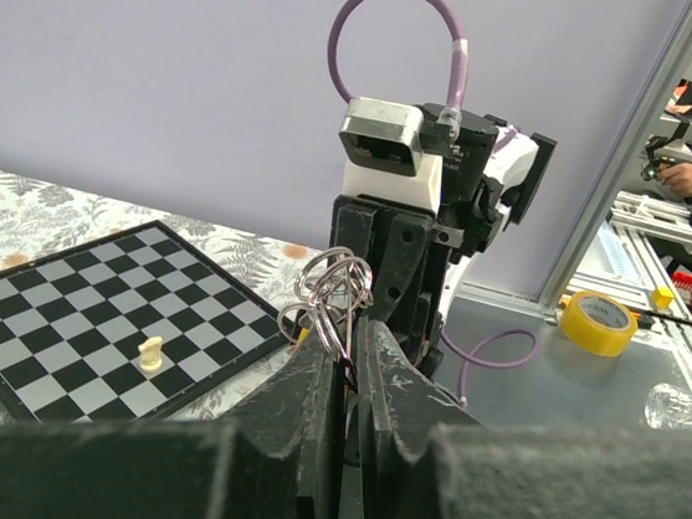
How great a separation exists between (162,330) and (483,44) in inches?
21.88

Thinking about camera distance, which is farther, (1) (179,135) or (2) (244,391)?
(1) (179,135)

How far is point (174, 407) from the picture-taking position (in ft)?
1.880

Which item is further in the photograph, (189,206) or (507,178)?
(189,206)

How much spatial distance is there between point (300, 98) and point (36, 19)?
1.315 ft

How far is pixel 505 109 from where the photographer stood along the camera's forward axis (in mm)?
746

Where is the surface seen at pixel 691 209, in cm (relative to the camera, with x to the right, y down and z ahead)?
(88.2, -12.8, 132.8)

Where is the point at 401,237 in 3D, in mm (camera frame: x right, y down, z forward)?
(31, -12, 299)

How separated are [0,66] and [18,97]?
0.160ft

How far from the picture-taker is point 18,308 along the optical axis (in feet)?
2.117

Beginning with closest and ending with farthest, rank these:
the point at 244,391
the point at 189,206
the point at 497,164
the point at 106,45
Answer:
1. the point at 497,164
2. the point at 244,391
3. the point at 106,45
4. the point at 189,206

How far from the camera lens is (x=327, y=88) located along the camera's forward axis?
2.546 feet

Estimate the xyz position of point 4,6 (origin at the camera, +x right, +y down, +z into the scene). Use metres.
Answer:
(-0.496, -0.367, 0.786)

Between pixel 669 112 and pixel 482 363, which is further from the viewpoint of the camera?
pixel 669 112

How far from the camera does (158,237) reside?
81.2 cm

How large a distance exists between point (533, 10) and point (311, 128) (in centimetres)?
34.4

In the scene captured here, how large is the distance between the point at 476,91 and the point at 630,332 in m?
0.434

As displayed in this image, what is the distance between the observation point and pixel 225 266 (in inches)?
32.15

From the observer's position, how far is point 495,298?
2.897 ft

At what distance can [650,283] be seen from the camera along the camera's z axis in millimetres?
1021

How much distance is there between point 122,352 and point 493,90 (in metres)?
0.586

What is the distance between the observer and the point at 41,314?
642 mm

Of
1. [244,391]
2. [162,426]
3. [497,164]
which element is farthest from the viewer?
[244,391]
